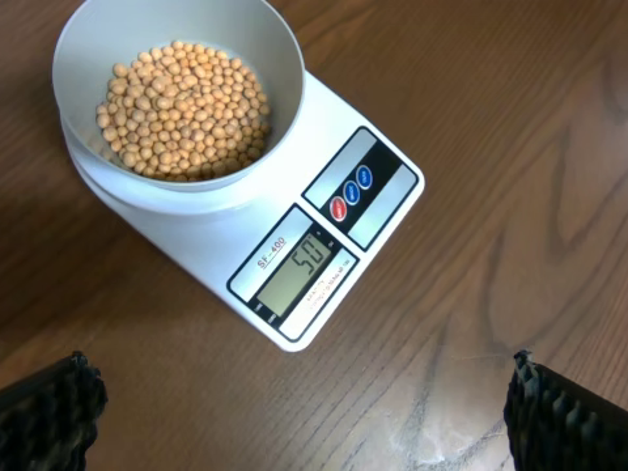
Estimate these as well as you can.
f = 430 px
Where along the depth axis is point (117,104), counting from the camera?
Somewhere near 23.0cm.
How far back from the lens is point (7,145)?
26.4cm from the camera.
Please report the distance between the lens and point (390,190).
28.9cm or so.
